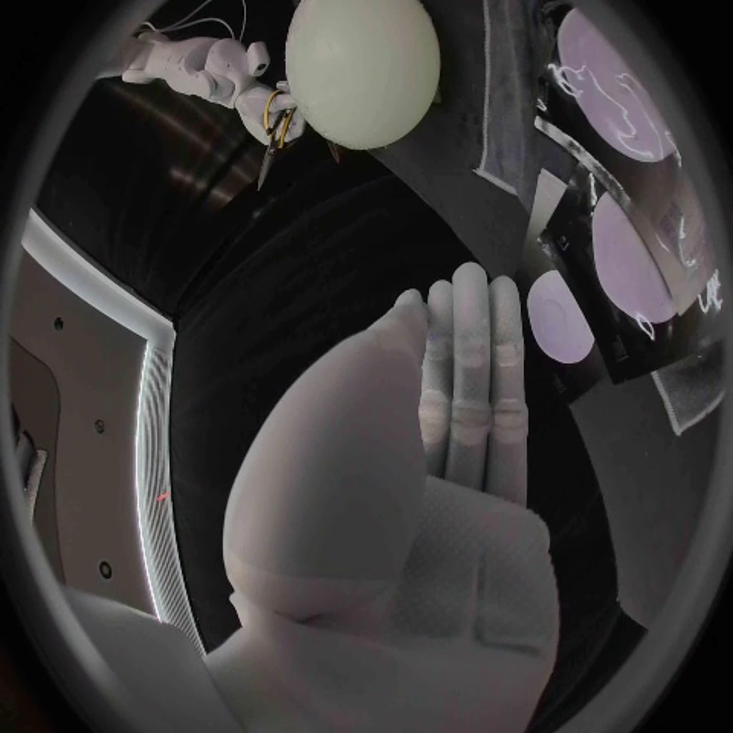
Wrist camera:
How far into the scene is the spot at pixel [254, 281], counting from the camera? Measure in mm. 927 millimetres
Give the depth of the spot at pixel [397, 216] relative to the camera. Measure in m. 0.718 metres
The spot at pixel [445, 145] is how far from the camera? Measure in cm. 20.7 centimetres
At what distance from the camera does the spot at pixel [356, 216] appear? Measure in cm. 79.2 centimetres
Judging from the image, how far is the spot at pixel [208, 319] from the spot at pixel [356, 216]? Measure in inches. 38.8 inches
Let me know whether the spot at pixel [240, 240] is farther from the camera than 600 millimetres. yes
